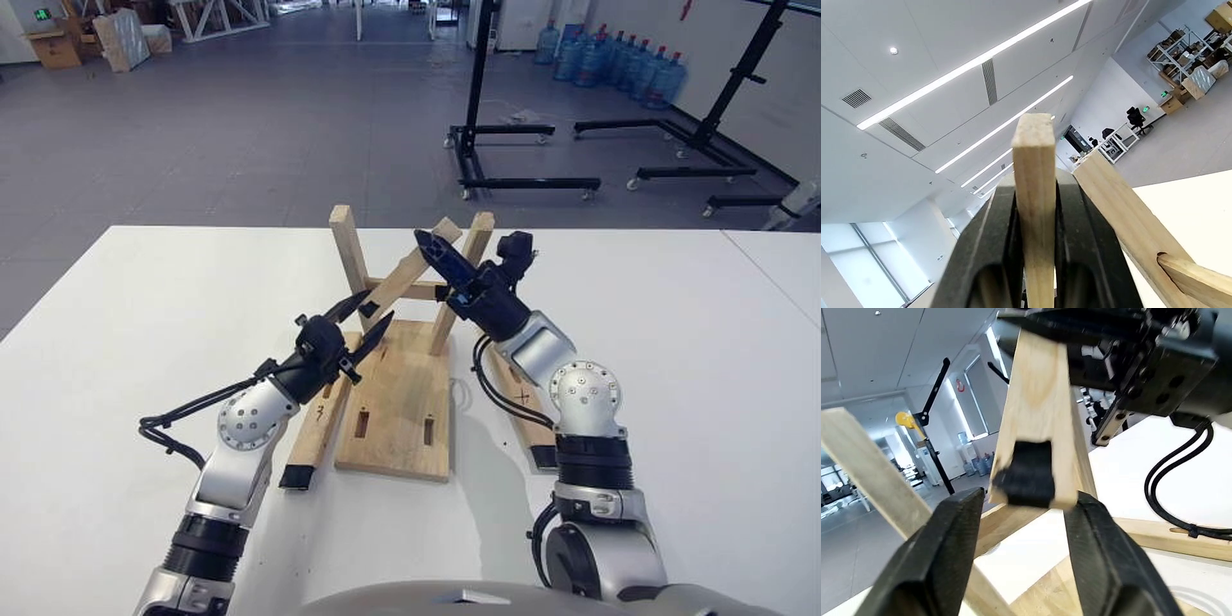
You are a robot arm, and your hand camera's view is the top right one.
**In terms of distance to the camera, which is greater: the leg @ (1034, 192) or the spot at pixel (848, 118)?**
spot at pixel (848, 118)

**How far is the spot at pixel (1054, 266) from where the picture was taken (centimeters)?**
8.0

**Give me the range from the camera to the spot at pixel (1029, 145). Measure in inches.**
2.4

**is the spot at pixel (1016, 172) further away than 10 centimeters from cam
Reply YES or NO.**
NO.

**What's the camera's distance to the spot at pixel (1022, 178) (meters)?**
0.064

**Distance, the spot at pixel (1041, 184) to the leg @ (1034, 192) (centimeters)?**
0.4

